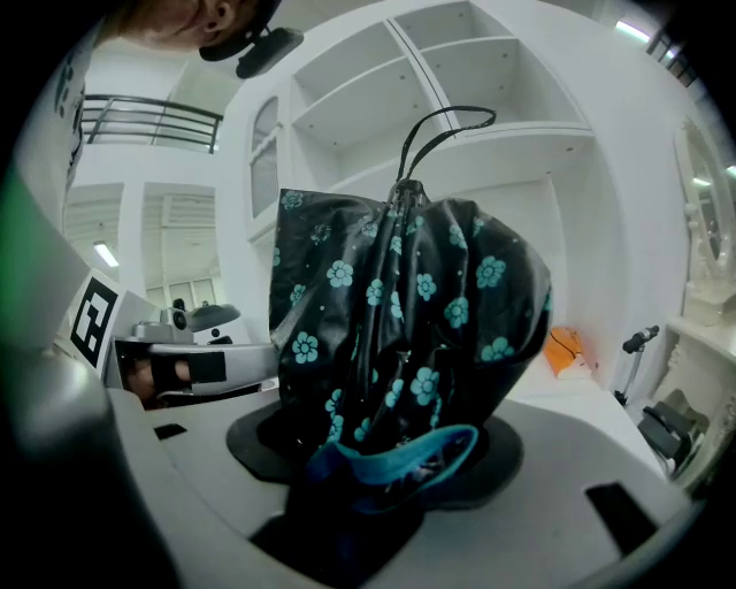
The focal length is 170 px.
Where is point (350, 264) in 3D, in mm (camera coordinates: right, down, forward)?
(-8, -13, 71)

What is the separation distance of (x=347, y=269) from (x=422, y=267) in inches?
1.21

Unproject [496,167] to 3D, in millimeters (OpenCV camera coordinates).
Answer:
(341, -343, 342)

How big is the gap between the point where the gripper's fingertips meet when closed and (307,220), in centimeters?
9.7

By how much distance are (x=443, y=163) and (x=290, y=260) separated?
0.454 meters

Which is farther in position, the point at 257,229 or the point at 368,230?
the point at 257,229

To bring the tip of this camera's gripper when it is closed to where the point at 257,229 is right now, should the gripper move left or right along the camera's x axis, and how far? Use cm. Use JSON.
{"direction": "left", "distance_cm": 43.1}

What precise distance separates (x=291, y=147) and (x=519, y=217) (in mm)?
771

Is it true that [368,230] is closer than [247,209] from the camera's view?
Yes

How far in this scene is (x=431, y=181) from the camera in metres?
0.437

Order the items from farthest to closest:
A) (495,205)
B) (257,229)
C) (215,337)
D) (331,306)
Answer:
(215,337), (257,229), (495,205), (331,306)

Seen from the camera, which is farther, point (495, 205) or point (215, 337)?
point (215, 337)

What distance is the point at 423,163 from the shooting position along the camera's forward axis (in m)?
0.341

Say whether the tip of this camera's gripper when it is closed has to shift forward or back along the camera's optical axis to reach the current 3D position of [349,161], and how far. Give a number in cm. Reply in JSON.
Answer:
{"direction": "forward", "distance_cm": 54.1}

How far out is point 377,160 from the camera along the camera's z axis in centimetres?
59.2

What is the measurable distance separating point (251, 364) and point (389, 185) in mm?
513

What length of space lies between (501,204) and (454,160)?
0.863 ft

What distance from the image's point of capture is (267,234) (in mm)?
596

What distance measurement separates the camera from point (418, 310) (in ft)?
0.223

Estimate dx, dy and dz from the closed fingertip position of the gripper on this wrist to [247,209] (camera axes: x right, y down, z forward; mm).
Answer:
(-504, -409, 492)

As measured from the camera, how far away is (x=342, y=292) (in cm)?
6.9

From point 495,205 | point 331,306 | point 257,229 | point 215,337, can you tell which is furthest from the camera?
point 215,337

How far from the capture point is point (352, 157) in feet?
2.089

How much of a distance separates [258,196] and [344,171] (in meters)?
0.376

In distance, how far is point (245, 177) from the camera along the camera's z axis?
58.0 centimetres

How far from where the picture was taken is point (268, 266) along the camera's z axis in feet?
2.222

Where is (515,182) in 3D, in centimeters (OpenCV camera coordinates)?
(48.0, -36.9, 40.8)
